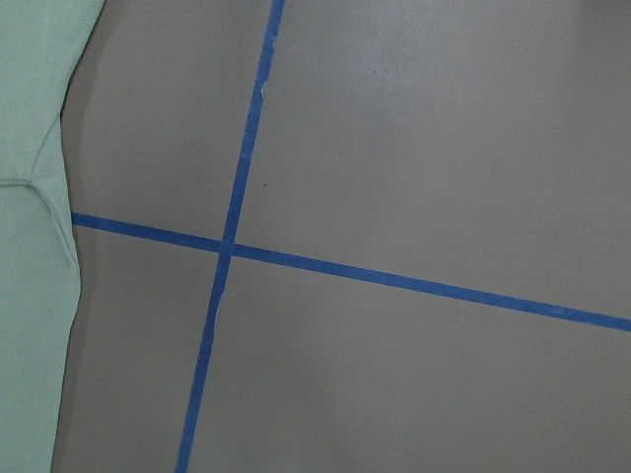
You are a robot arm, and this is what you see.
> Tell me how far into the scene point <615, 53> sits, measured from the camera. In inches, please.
15.1in.
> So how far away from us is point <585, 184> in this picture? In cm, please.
38.2cm.
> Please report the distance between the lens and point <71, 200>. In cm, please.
37.3cm.
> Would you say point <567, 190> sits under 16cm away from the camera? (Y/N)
N.
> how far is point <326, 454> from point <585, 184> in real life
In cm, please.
31.2cm.
